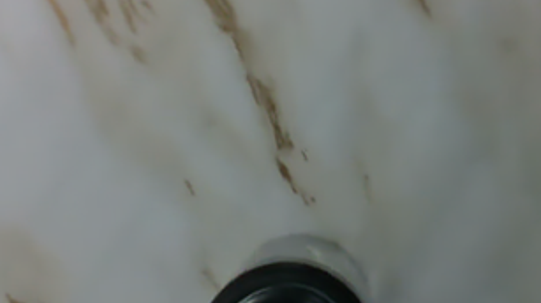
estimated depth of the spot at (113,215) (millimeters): 395
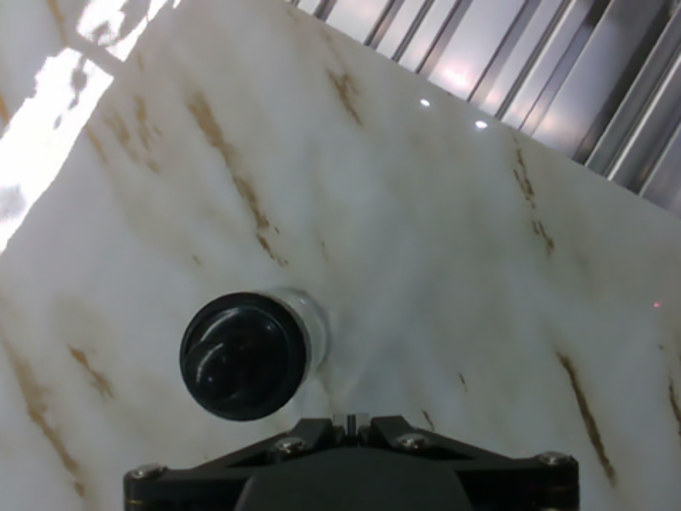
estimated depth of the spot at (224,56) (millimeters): 441
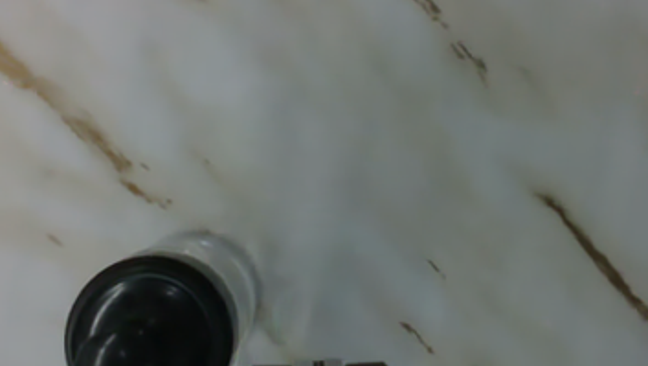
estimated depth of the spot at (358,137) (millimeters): 429
